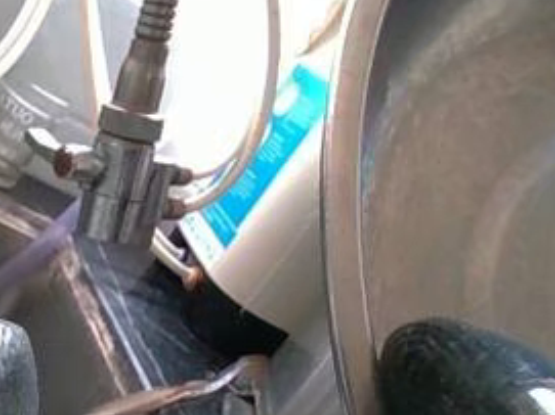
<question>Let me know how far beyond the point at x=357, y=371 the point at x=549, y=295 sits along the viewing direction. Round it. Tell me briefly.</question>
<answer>Just about 0.06 m.</answer>
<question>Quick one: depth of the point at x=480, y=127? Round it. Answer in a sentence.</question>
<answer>The depth is 0.15 m.</answer>
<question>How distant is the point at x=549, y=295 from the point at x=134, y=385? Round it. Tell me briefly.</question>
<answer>Best guess: 0.23 m.</answer>
